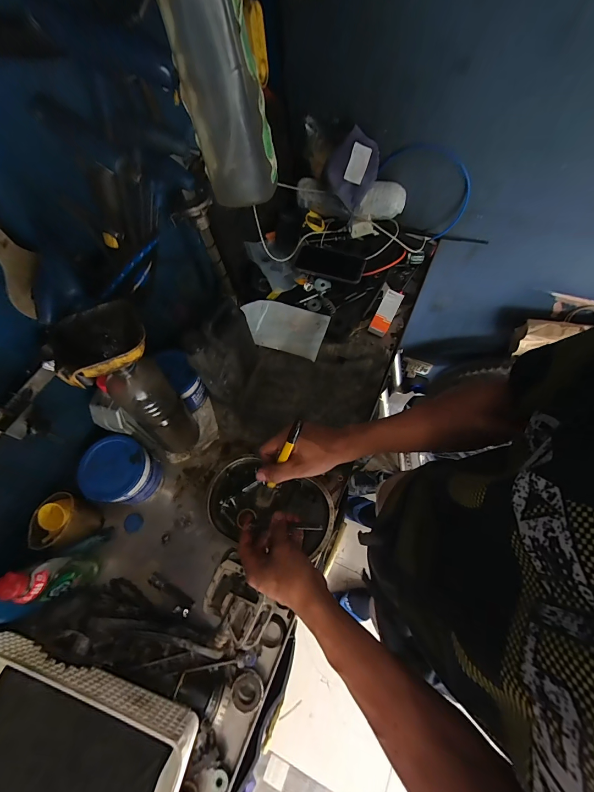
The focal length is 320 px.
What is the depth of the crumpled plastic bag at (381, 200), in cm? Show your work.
Edge pixels: (361, 202), (406, 202)
Physical span ≈ 10.5 cm
Apparent span = 406 − 361 = 45 px
Depth = focal length × physical span / apparent span = 320 × 10.5 / 45 = 74.7 cm
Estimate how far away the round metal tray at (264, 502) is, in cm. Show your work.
Edge pixels: (208, 490), (335, 518)
Physical span ≈ 22.7 cm
Apparent span = √((335 − 208)² + (518 − 490)²) = 130 px
Depth = focal length × physical span / apparent span = 320 × 22.7 / 130 = 55.9 cm
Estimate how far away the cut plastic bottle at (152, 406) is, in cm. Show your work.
Edge pixels: (125, 368), (184, 455)
Physical span ≈ 17.3 cm
Apparent span = √((184 − 125)² + (455 − 368)²) = 105 px
Depth = focal length × physical span / apparent span = 320 × 17.3 / 105 = 52.7 cm
